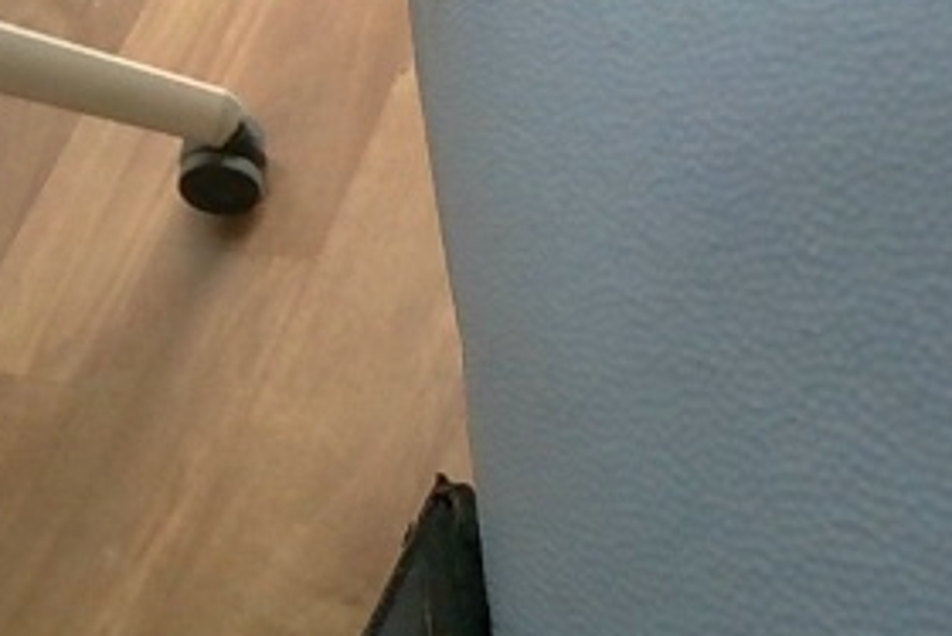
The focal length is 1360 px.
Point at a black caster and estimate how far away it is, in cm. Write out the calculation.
Position in the image: (222, 175)
Endpoints: (182, 183), (268, 161)
Apparent size = sqrt((268 - 182)^2 + (183 - 161)^2) = 89 px
Real size: about 5.0 cm
Depth = focal length * real size / apparent size = 1360 * 5.0 / 89 = 76.4 cm
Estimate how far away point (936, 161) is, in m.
0.060
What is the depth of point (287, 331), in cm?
73.0
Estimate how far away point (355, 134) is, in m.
0.790
